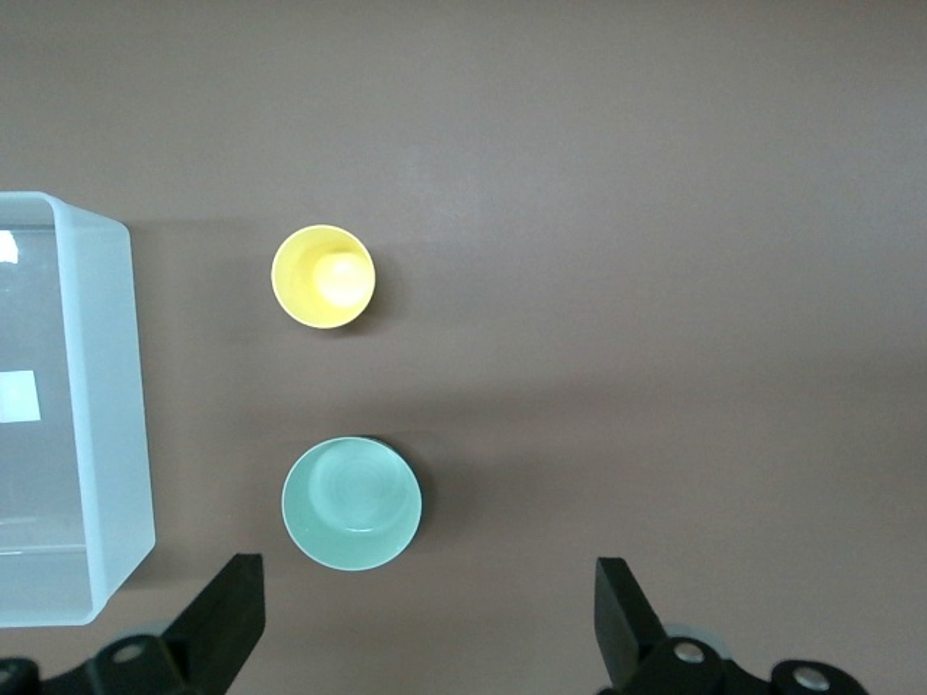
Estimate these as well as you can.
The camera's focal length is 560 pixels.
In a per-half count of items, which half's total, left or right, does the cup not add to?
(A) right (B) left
(A)

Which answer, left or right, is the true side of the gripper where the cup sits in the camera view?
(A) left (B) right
(A)

